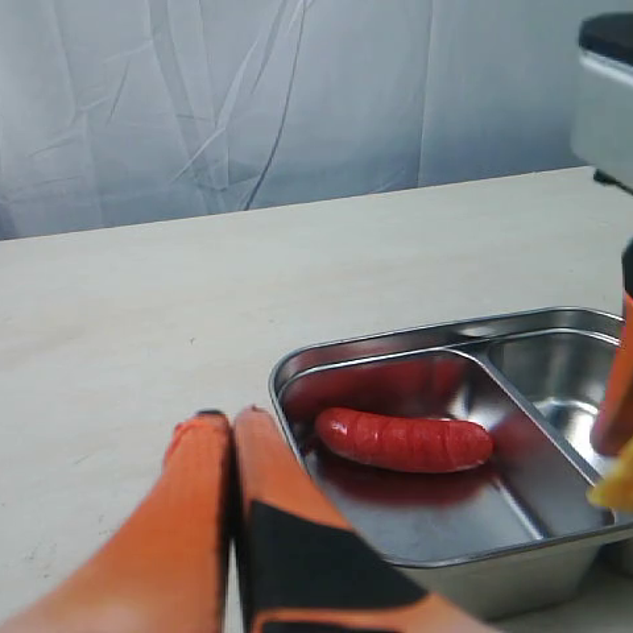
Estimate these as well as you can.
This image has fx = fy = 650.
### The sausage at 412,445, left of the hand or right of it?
right

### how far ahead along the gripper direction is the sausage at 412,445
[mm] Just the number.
196

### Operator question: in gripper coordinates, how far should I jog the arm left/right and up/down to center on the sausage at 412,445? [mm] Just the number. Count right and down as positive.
99, 130

